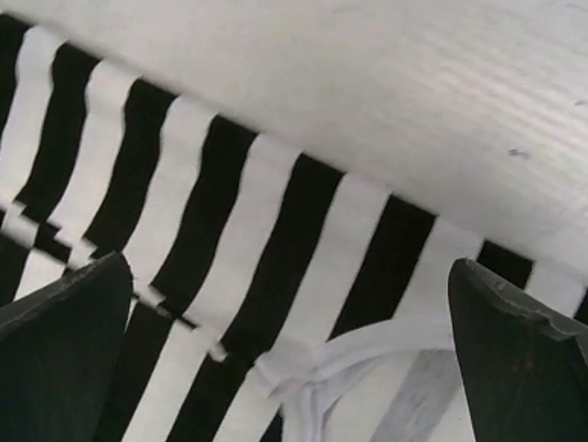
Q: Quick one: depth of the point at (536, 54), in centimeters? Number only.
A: 21.2
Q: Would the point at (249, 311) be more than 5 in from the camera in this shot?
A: Yes
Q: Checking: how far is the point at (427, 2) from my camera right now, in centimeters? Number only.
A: 22.0
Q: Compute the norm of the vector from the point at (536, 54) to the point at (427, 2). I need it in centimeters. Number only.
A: 4.5
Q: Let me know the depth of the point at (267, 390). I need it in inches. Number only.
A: 10.1
